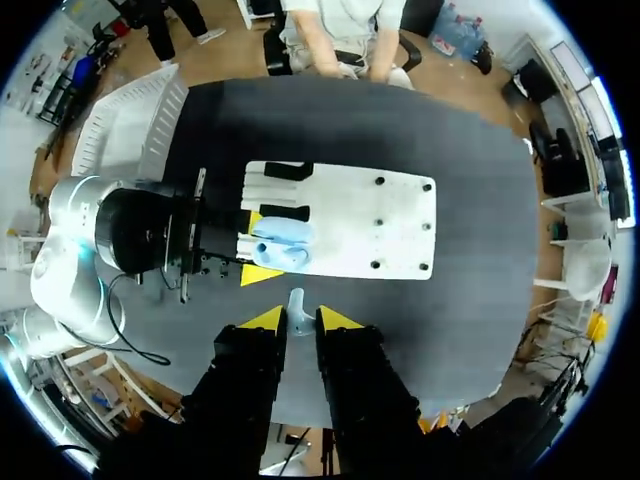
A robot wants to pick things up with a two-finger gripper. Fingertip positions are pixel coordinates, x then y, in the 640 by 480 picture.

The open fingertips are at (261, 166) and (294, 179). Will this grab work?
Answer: No

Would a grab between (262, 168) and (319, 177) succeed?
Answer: Yes

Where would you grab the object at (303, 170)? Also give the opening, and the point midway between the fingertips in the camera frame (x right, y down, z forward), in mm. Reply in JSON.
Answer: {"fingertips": [[288, 187], [291, 159]], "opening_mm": 43, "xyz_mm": [-27, -85, 290]}

